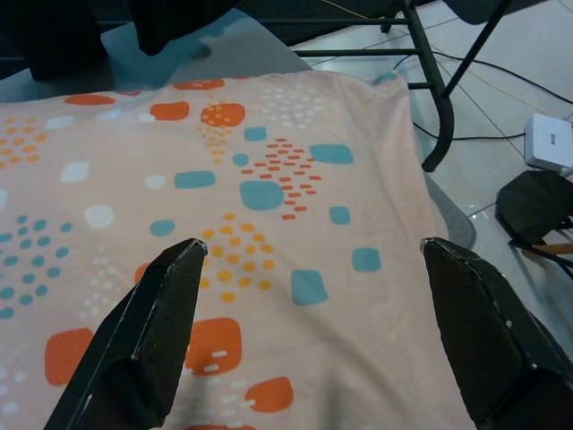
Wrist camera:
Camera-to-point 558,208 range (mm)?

865 millimetres

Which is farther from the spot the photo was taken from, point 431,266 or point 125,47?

point 125,47

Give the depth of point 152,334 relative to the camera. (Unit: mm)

73 millimetres

